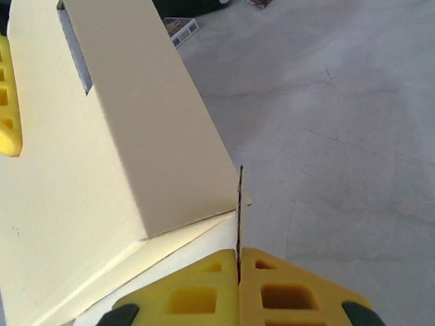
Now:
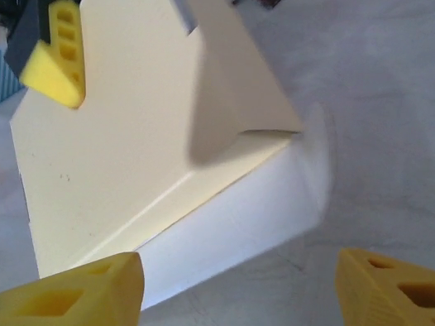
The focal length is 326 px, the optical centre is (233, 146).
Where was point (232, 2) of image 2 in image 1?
[223, 6]
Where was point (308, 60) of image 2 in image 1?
[298, 60]
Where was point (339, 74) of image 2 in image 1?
[329, 73]
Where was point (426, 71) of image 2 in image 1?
[420, 64]
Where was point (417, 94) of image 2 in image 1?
[410, 90]
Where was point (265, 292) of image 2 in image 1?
hidden
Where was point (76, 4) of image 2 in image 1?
moved
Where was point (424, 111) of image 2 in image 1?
[417, 107]
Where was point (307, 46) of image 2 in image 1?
[298, 45]
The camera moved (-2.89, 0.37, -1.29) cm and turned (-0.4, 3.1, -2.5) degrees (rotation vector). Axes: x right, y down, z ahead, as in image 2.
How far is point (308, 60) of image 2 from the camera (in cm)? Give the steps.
Same point in image 1: (298, 60)
Lens distortion: small
With the camera's turn undone = (298, 60) rotated by (0.4, -3.1, 2.5) degrees = (284, 61)
Shift in x = 284 - 308 = -24 px
Pixels from centre = 284 - 233 = 51 px
Depth = (focal length * move right - pixels from centre * move ahead) / shift = (326 * (-2.89) - 51 * (-1.29)) / (-24) = (-942.14 - (-65.79)) / (-24) = -876.35 / (-24) = 36.5 cm
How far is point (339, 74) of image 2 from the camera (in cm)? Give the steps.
Same point in image 1: (329, 73)
Lens distortion: small
With the camera's turn undone = (329, 73) rotated by (0.4, -3.1, 2.5) degrees = (313, 76)
Shift in x = 313 - 339 = -26 px
Pixels from centre = 313 - 233 = 80 px
Depth = (focal length * move right - pixels from centre * move ahead) / shift = (326 * (-2.89) - 80 * (-1.29)) / (-26) = (-942.14 - (-103.2)) / (-26) = -838.94 / (-26) = 32.3 cm
